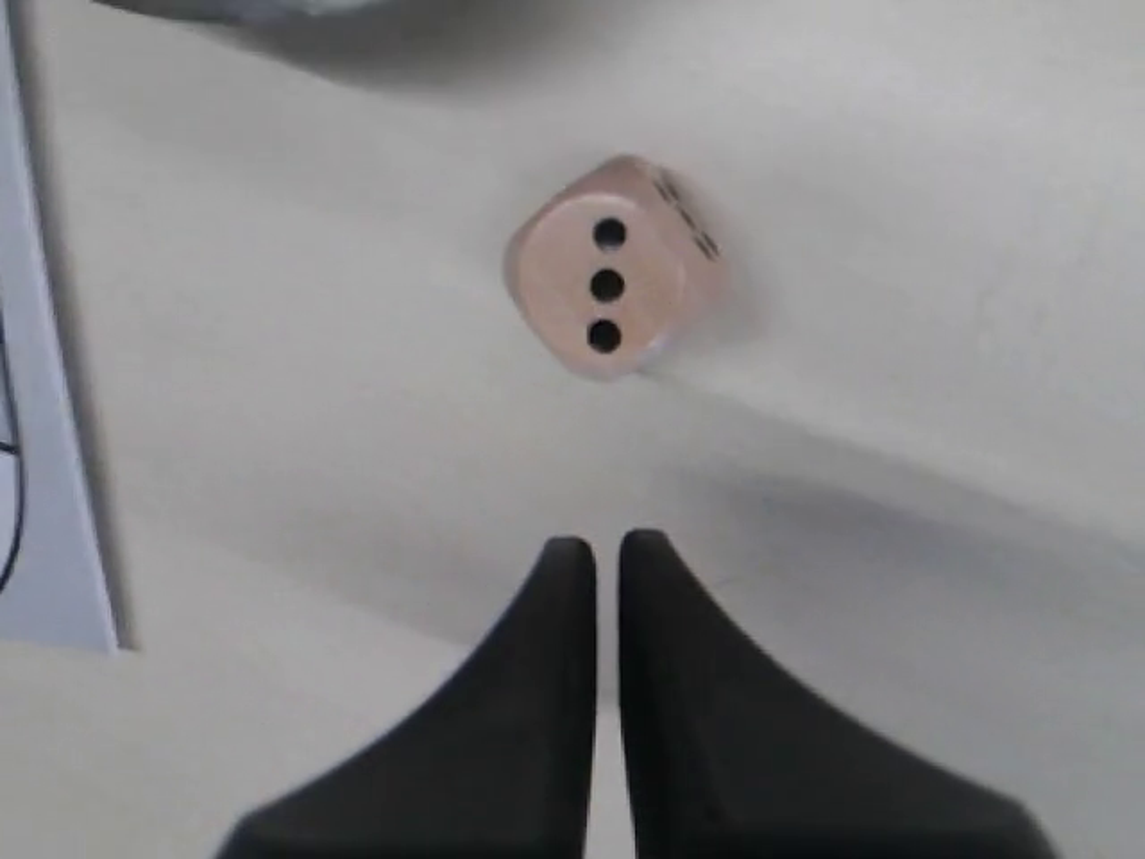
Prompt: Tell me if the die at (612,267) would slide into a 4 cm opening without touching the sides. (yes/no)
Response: Yes

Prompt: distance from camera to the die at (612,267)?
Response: In camera coordinates, the die at (612,267) has a depth of 0.139 m.

